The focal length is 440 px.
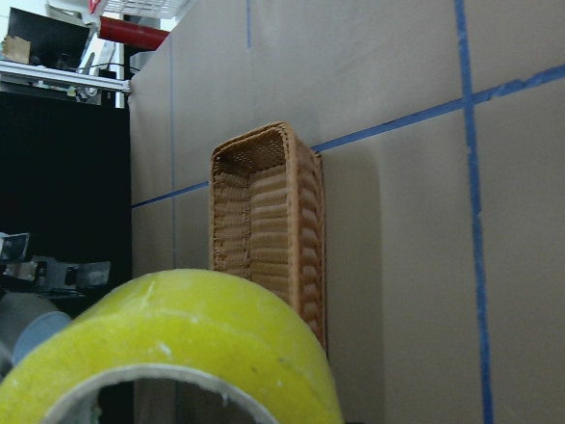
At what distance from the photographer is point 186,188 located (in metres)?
1.014

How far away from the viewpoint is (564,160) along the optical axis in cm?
33.3

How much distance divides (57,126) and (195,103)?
0.624 meters

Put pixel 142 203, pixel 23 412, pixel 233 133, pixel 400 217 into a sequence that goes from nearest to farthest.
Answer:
pixel 23 412 → pixel 400 217 → pixel 233 133 → pixel 142 203

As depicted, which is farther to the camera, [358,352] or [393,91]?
[358,352]

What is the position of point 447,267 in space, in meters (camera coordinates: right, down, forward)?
(0.155, 0.052, 0.420)

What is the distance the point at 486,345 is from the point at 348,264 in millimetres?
189

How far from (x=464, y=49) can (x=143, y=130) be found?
1.086m

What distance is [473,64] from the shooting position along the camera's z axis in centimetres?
39.8

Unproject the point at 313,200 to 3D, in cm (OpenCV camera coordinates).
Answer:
(3.9, -1.4, 56.4)

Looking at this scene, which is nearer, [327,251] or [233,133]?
[327,251]

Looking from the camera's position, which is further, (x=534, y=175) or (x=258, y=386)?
(x=534, y=175)

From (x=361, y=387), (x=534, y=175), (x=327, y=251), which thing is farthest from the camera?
(x=327, y=251)

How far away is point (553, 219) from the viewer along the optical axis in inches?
13.36

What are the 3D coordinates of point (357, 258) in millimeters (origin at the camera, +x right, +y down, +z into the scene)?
(89, 55, 526)

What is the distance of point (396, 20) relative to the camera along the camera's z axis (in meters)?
0.476

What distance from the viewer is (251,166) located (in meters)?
0.699

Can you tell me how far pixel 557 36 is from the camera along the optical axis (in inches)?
13.28

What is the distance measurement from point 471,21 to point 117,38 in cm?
115.5

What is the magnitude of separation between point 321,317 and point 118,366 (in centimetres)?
49.0

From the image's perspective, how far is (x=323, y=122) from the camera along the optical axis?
582mm

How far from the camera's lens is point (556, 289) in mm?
337

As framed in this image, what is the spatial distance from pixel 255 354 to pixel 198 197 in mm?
863
